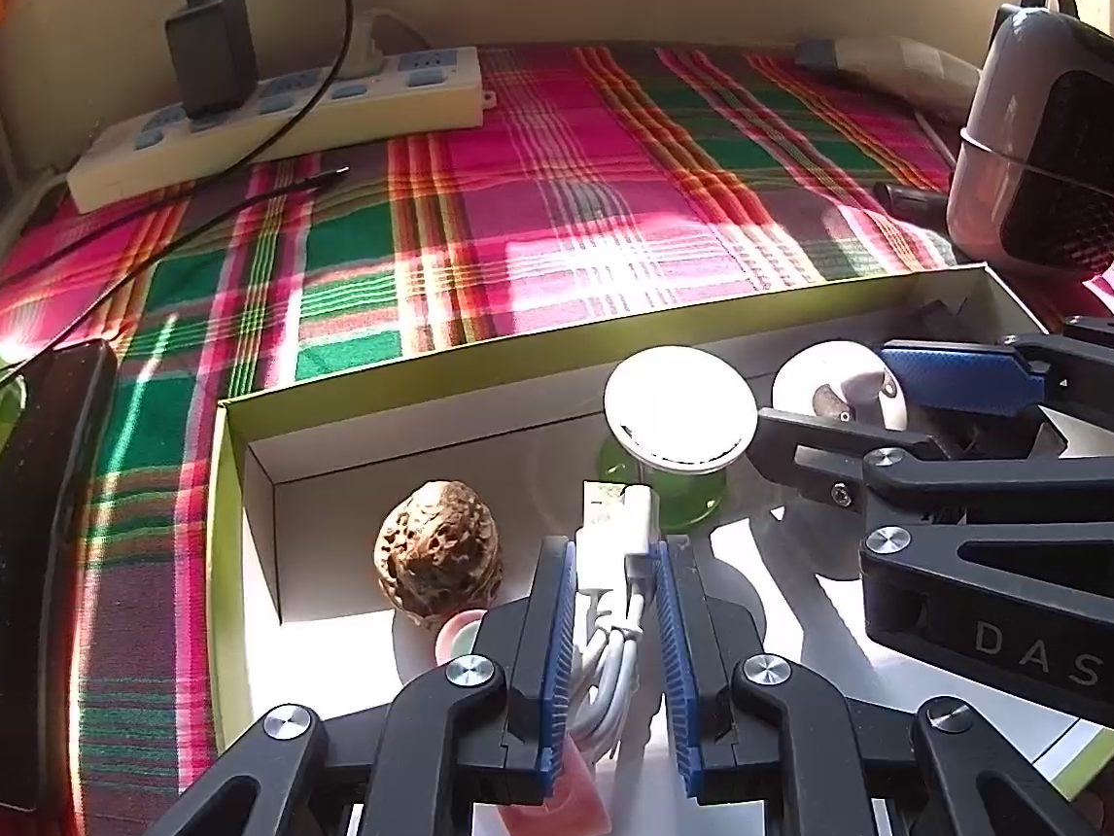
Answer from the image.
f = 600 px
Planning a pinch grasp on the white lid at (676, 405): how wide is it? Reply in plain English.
Close to 0.03m.

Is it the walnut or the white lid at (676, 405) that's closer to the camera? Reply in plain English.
Going with the walnut.

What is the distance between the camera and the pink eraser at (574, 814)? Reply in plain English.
The pink eraser at (574, 814) sits about 0.09m away.

